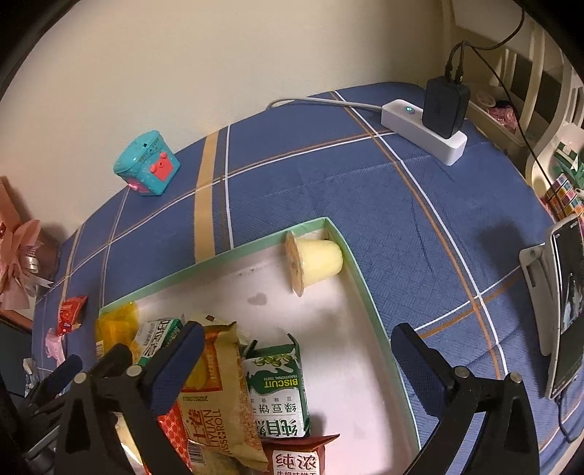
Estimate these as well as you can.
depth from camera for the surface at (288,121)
Roughly 29.7 cm.

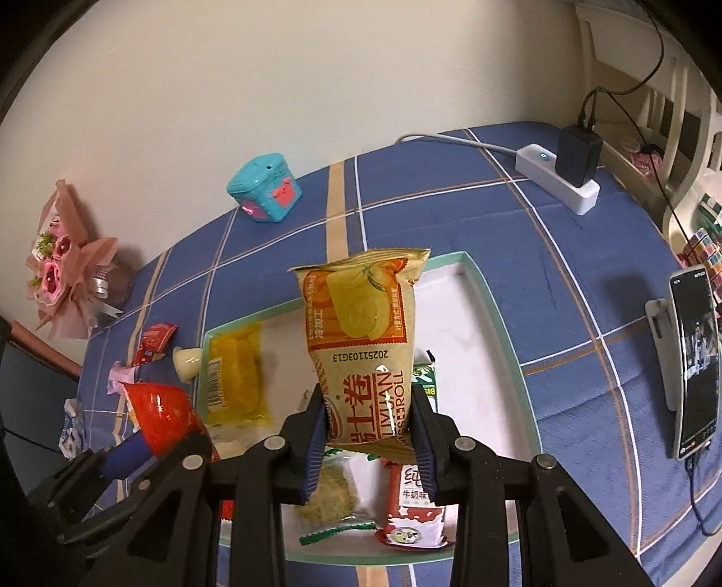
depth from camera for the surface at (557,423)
Roughly 16.5 cm.

